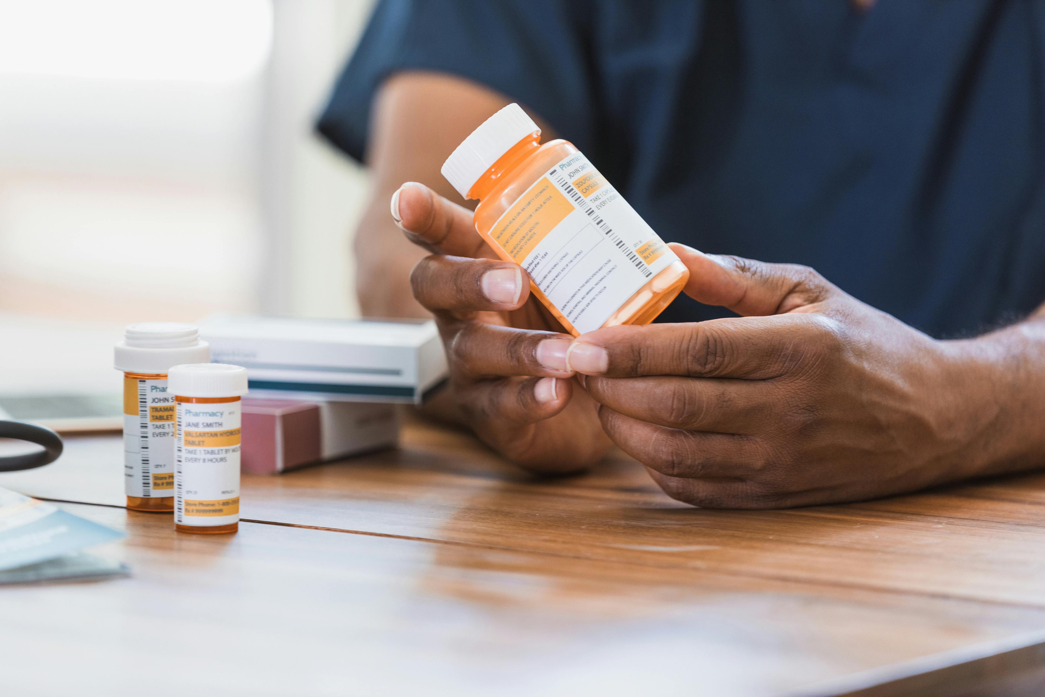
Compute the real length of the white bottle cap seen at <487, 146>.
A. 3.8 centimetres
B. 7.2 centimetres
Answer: A
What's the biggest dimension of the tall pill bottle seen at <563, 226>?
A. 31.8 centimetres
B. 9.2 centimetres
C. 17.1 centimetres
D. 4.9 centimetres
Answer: B
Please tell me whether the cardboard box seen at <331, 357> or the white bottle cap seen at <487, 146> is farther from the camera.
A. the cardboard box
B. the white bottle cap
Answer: A
